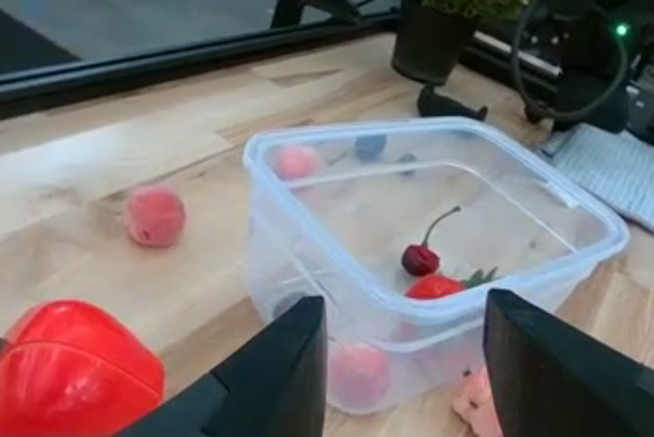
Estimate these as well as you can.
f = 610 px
If the pink berry at (156, 214) and the dark berry at (371, 143) swapped places, would the pink berry at (156, 214) end up farther right in the picture? yes
Which side edge of the image does the pink berry at (156, 214) manage to be nearer to than the dark berry at (371, 143), left or right? left
If the two objects were slid sideways until they lined up along the camera's line of sight, which would be blocked from view, the dark berry at (371, 143) or the red pepper at (68, 383)? the dark berry
